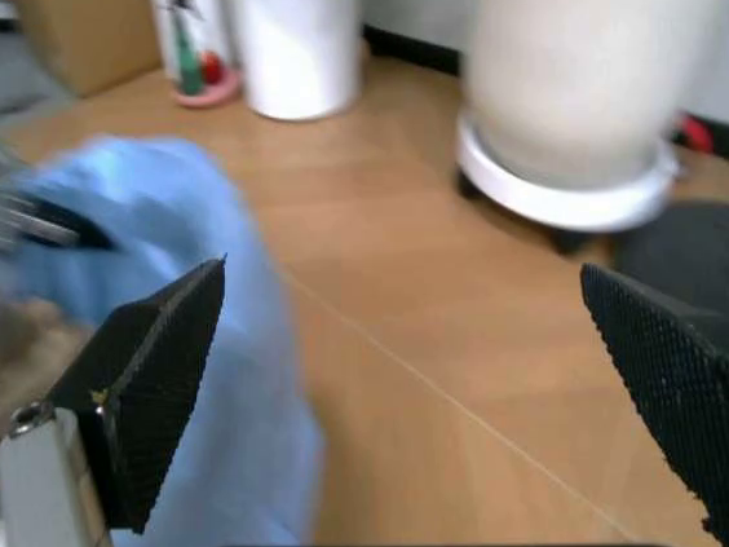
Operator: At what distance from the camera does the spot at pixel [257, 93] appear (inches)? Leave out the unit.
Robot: 46.1
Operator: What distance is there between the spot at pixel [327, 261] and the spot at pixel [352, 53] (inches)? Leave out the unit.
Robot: 22.4
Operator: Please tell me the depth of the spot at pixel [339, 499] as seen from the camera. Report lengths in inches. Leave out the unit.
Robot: 20.7
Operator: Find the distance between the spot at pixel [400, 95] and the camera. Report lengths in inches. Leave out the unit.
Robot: 49.5
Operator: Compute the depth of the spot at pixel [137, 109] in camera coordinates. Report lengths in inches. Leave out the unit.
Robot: 50.6
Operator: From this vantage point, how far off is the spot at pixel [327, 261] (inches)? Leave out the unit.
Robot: 31.6
